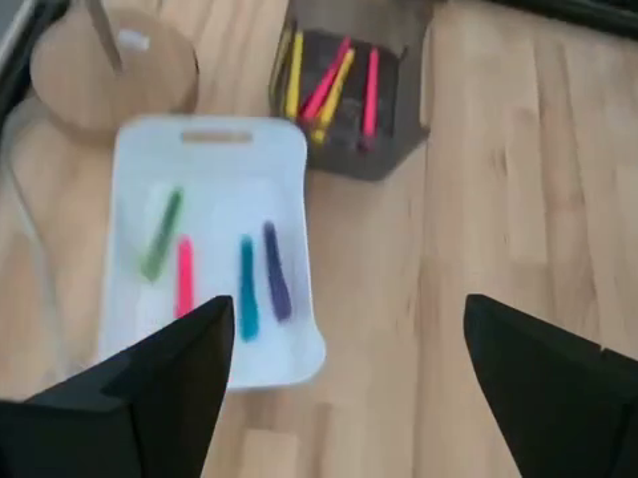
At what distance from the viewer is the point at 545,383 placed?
0.08 m

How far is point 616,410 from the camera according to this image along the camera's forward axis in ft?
0.20

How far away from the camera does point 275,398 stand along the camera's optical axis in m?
0.34

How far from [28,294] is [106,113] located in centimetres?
16.4

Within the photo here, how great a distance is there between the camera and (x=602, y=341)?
41.3cm

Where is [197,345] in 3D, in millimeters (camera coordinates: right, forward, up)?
(-23, 80, -20)

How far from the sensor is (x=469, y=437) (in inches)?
14.10

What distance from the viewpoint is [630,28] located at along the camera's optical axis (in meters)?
0.58

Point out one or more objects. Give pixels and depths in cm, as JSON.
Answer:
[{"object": "dark tray", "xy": [350, 92], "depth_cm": 46.3}, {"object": "white tray", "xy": [212, 252], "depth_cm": 37.0}]

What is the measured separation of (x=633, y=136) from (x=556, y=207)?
0.17 m

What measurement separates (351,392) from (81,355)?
0.21m

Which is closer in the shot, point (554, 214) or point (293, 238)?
point (293, 238)

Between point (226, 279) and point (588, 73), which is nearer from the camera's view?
point (226, 279)

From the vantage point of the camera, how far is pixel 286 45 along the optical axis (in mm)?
446

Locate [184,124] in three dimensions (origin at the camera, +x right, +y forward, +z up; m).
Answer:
(-0.103, 0.326, 0.087)

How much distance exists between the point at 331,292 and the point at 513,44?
1.338 feet

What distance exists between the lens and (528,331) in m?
0.08

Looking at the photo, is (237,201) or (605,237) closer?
(237,201)
